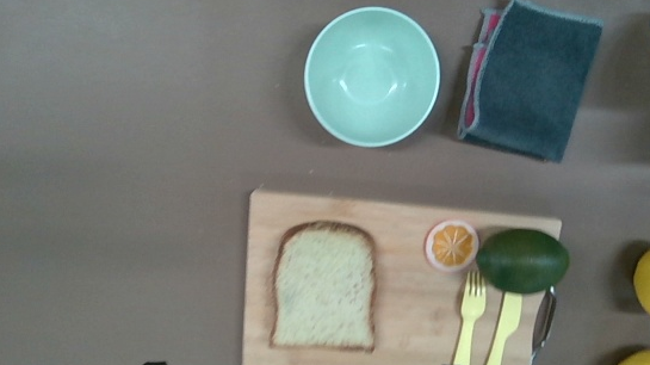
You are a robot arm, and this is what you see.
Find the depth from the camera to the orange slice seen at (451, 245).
49.0 cm

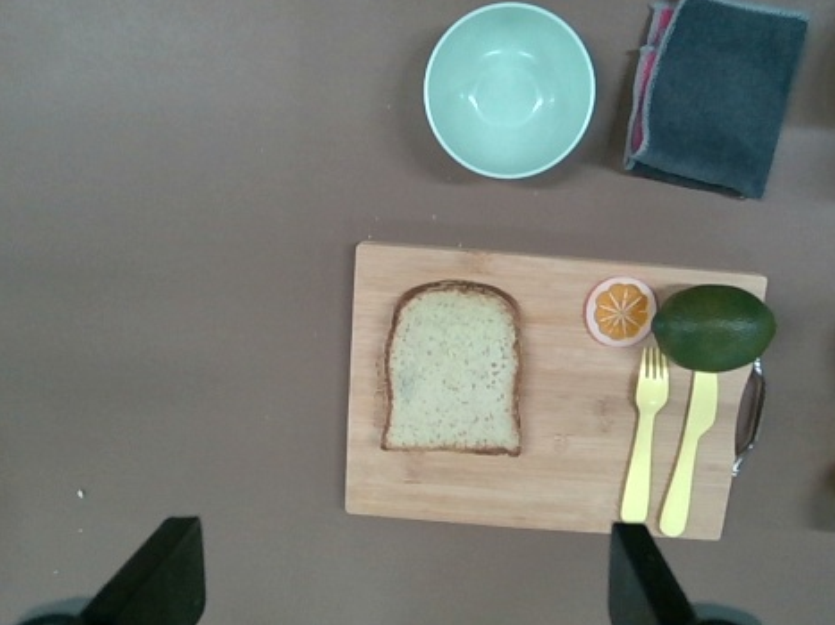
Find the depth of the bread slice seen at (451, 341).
56.7 cm

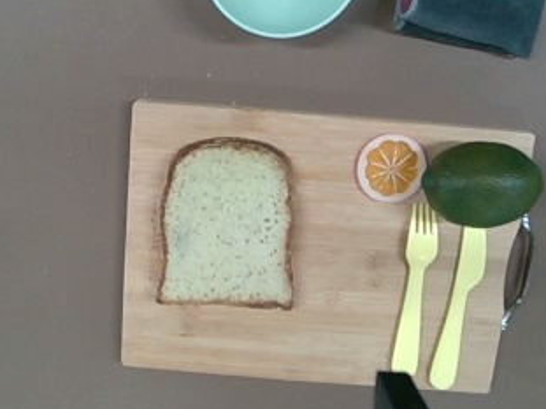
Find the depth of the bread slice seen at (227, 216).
57.4 cm

